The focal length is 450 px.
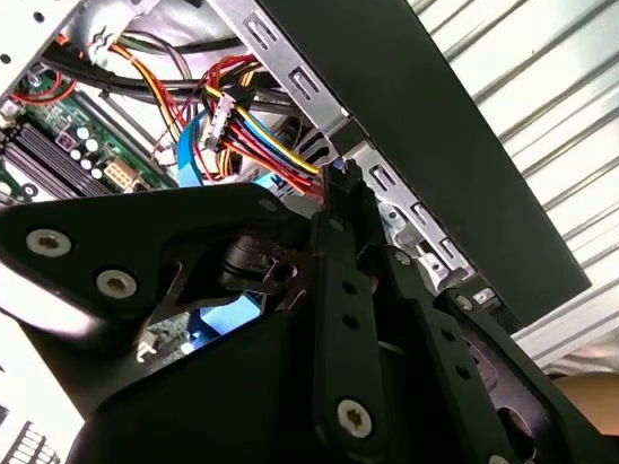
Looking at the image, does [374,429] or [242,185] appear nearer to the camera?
[374,429]

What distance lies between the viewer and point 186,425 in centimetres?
6.1

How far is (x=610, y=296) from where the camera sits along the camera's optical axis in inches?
16.63

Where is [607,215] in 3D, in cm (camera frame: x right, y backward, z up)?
(25.8, -38.1, 1.5)

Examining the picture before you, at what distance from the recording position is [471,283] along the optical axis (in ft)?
0.66

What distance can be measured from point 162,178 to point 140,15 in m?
0.13

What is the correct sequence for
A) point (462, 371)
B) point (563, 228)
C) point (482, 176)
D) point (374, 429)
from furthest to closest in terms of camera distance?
point (563, 228) → point (482, 176) → point (462, 371) → point (374, 429)

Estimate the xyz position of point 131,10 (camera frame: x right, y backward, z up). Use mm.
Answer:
(-95, -236, 118)

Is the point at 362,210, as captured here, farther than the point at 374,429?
Yes

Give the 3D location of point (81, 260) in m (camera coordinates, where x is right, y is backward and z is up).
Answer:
(-0.037, -0.073, -0.005)

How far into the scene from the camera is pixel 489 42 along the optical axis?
30.9cm

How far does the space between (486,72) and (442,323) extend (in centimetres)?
27.9

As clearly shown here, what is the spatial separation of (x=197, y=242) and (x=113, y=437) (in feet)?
0.15

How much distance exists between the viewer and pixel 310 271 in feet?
0.33

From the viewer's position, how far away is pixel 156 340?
40.9 cm

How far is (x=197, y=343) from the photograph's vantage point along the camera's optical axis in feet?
0.73

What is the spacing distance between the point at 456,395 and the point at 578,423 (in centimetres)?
3.8

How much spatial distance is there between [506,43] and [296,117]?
0.16 metres

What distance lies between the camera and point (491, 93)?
1.076ft

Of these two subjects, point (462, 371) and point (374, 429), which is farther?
point (462, 371)

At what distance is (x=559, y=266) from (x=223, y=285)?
0.497ft

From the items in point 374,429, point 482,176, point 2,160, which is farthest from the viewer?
point 2,160

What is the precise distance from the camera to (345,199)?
0.14m
